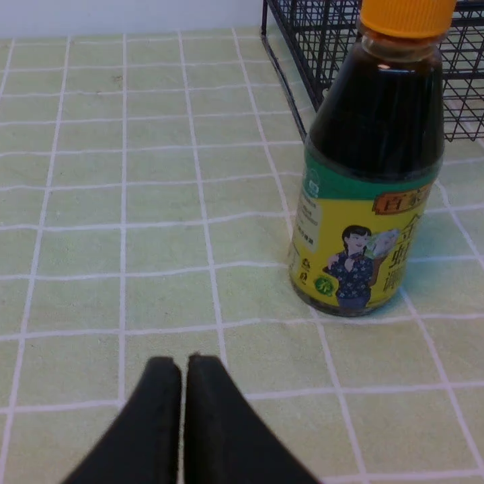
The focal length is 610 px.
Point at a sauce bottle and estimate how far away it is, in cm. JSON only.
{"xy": [369, 174], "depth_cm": 24.0}
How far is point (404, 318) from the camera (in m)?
0.297
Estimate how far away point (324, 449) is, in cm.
24.9
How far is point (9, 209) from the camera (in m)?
0.364
